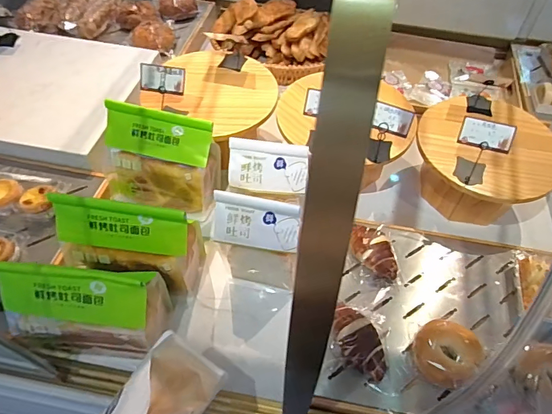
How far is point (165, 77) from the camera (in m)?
0.769
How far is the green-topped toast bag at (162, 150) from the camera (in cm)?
80.5
